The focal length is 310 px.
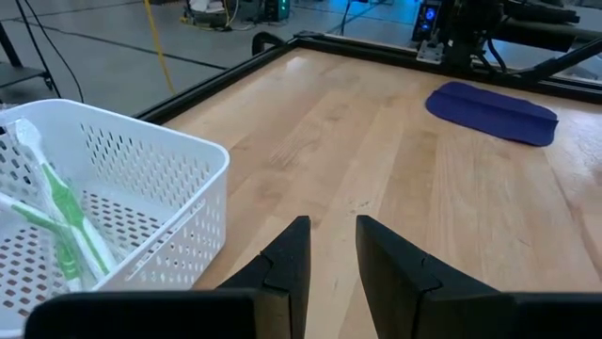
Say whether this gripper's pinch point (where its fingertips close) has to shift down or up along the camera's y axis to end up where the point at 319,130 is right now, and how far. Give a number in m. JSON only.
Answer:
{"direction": "up", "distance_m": 0.077}

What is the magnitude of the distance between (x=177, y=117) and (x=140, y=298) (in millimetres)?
429

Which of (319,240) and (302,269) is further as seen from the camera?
(319,240)

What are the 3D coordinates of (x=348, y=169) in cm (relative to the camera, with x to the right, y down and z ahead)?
(5.2, -0.3, 35.5)

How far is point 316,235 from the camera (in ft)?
0.895

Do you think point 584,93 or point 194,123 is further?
point 584,93

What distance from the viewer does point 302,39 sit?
2.395 feet

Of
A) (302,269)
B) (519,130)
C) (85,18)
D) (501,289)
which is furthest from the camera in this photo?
(85,18)

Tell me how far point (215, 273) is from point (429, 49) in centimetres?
67.4

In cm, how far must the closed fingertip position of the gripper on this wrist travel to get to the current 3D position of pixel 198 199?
10.5

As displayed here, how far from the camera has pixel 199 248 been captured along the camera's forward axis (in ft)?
0.683

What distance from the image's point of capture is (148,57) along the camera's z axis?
118.84 inches

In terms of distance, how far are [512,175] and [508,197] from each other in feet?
0.162

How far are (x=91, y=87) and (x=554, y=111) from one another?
291.0 cm

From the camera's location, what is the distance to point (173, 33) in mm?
3744

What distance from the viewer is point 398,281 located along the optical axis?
0.069 m

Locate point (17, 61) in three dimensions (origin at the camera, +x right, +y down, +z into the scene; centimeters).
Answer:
(-228.0, -88.3, 240.6)

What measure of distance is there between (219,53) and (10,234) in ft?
11.043

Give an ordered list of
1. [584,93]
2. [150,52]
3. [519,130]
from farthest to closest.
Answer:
[150,52] → [584,93] → [519,130]

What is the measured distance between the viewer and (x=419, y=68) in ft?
2.177

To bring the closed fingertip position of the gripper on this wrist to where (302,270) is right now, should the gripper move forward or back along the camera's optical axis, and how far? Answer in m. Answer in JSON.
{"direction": "back", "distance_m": 0.036}

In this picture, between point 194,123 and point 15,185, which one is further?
point 194,123

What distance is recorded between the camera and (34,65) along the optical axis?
2585 mm

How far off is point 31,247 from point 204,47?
11.708 ft

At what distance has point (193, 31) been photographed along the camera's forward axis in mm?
3843

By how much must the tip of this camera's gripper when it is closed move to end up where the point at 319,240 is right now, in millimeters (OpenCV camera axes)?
(4, 41, 159)

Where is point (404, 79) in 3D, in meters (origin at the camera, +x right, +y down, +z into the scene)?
(0.203, -0.186, 0.607)
